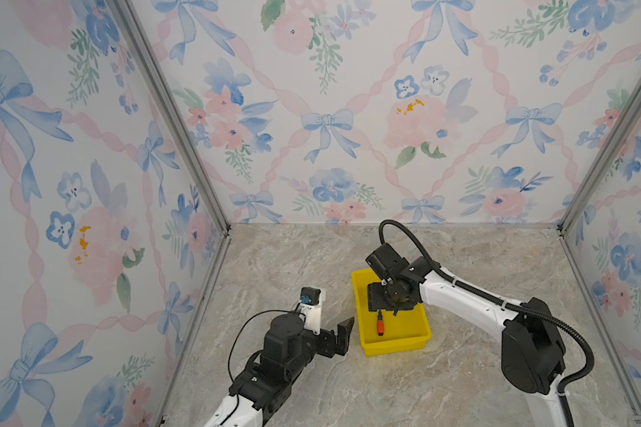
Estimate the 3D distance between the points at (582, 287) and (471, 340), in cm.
42.0
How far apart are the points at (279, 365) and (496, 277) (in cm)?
74.0
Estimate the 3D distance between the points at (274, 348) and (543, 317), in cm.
43.1
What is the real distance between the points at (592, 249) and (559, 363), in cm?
69.6
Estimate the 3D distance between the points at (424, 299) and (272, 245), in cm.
67.0
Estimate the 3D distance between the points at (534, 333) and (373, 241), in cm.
68.4
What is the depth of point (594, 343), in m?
0.95
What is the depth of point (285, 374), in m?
0.61
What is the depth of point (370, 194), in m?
1.17
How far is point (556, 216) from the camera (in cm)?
123.7
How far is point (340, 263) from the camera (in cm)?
113.1
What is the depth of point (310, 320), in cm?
70.2
